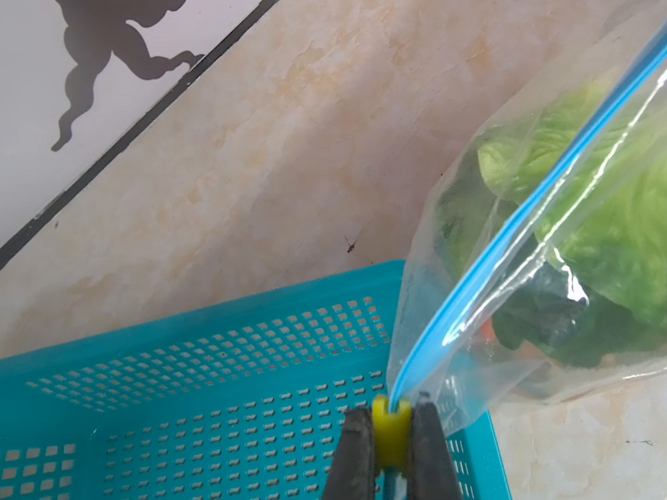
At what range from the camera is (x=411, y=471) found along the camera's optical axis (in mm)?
79

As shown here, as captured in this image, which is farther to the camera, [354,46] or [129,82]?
[129,82]

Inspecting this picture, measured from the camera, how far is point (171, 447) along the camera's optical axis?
388 millimetres

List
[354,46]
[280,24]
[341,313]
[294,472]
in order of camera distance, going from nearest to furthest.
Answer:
[341,313] < [294,472] < [354,46] < [280,24]

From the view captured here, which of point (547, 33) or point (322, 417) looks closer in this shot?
point (322, 417)

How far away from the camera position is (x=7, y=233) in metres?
0.522

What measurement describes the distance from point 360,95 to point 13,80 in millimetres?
345

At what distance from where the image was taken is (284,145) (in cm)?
45.7

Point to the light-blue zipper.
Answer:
(666, 46)

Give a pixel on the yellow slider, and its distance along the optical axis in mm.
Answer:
(391, 432), 92 mm

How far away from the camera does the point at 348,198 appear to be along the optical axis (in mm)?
418

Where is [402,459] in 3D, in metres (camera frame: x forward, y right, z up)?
(0.092, 0.015, -0.039)

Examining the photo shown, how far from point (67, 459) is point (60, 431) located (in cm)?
2.2

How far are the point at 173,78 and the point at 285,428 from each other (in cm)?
41.6

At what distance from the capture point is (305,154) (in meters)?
0.447

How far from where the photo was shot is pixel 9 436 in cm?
35.4

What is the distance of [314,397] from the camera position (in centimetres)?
36.9

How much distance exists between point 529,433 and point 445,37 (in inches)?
14.76

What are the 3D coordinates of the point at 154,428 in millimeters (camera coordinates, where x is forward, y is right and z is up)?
(398, -146, -135)
